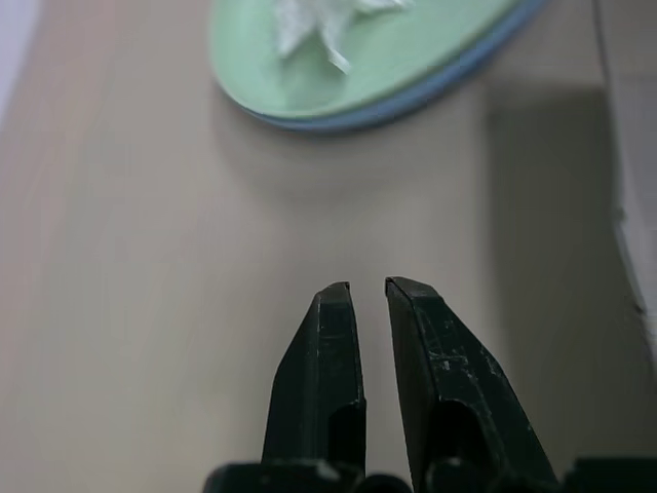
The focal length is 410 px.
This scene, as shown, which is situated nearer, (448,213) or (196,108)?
(448,213)

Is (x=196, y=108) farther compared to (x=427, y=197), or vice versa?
(x=196, y=108)

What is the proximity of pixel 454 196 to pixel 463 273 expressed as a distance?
3.1 cm

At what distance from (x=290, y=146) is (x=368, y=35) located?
0.215 feet

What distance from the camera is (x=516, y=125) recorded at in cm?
15.3

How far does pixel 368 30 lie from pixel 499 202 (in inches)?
4.28

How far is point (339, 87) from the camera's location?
0.652 ft

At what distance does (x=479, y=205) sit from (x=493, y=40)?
0.07 m

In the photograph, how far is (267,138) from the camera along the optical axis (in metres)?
0.22

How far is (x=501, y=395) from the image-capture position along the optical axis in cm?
6.2

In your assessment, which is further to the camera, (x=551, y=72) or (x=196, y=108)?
(x=196, y=108)

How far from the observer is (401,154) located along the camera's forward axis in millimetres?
176

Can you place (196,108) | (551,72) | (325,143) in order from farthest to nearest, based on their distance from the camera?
(196,108), (325,143), (551,72)

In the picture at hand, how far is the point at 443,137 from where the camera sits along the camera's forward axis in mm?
168

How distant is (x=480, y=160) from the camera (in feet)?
0.52

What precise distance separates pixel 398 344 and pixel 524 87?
4.81 inches

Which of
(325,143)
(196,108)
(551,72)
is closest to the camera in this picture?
(551,72)

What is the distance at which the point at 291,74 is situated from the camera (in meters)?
0.22

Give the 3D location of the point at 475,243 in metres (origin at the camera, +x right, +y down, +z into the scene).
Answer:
(0.055, -0.002, 0.151)

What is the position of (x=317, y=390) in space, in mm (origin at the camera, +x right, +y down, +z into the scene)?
(-2, 22, 63)

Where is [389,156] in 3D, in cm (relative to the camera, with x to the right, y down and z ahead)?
(2.7, -4.1, 17.9)

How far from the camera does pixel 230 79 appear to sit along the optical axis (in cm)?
23.6

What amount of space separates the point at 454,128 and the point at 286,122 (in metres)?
0.08
